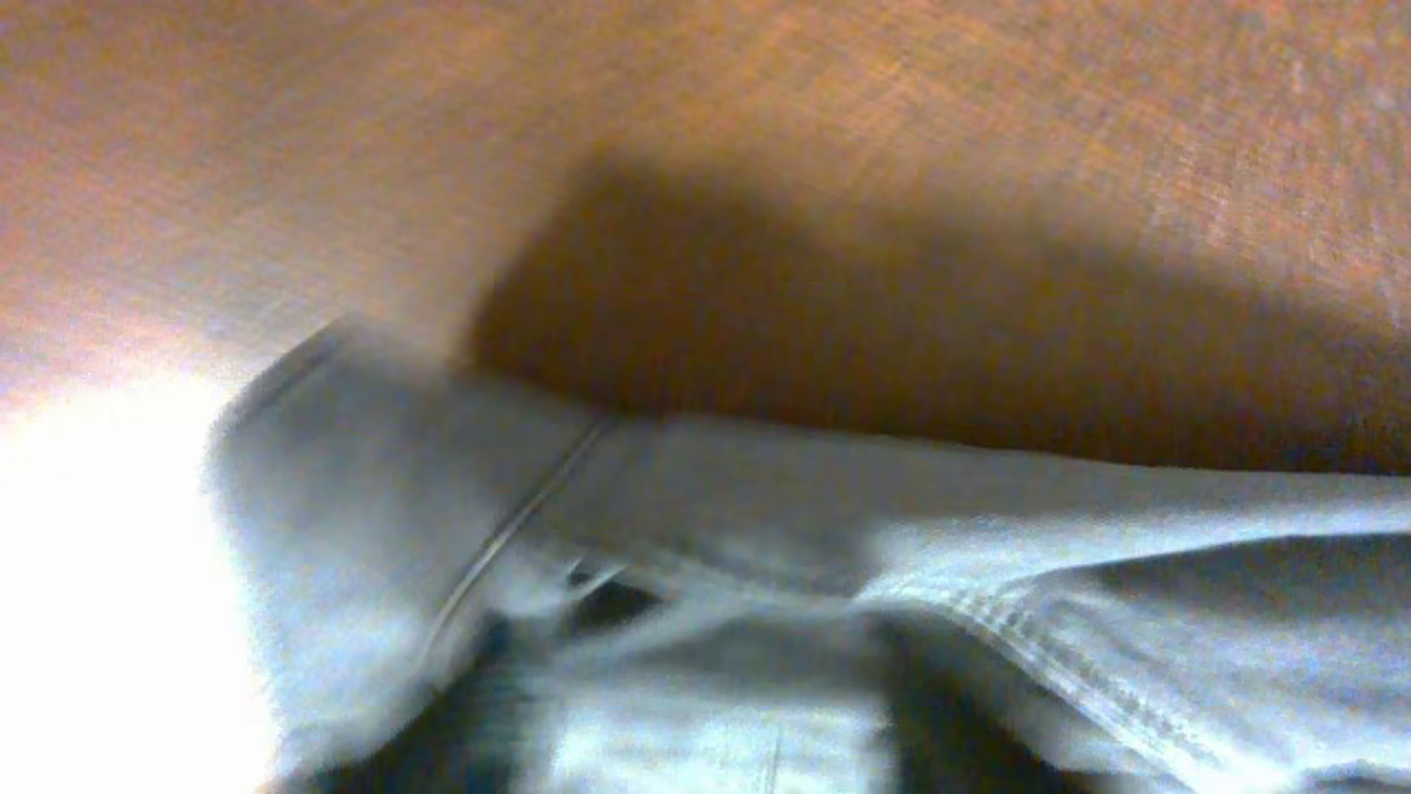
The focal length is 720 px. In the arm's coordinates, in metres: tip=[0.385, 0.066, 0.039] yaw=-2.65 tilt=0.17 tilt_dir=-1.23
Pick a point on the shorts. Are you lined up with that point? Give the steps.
Shorts: pixel (995, 596)
Spot straight below the gripper: (699, 529)
Offset right in the picture ≈ 0.059 m
Offset up in the picture ≈ -0.018 m
Picture right, in the arm's axes = (cos(yaw), sin(yaw)) = (cos(-2.65), sin(-2.65)) = (-0.882, -0.472)
Picture up, in the arm's axes = (-sin(yaw), cos(yaw)) = (0.472, -0.882)
Move = offset right × picture right + offset up × picture up = 0.059 × (-0.882, -0.472) + (-0.018) × (0.472, -0.882) = (-0.061, -0.012) m
Goal = tip + move = (0.385, 0.066) + (-0.061, -0.012) = (0.324, 0.054) m
Length of the move = √((-0.061)² + (-0.012)²) = 0.062 m
Lined up (within 0.02 m)? 0.062 ≥ 0.02, so no
